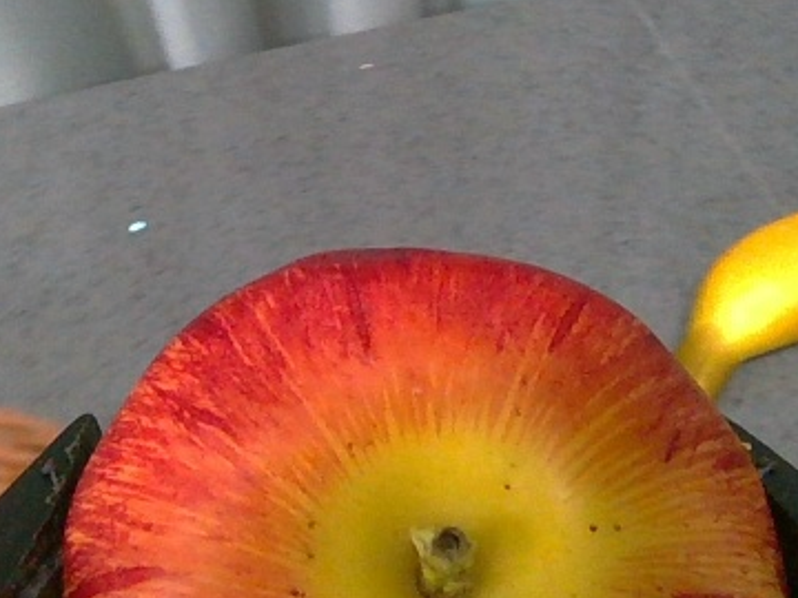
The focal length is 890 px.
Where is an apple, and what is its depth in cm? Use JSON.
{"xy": [417, 506], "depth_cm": 7.2}
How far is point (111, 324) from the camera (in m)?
0.339
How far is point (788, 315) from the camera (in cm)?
27.7
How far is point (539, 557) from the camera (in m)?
0.070
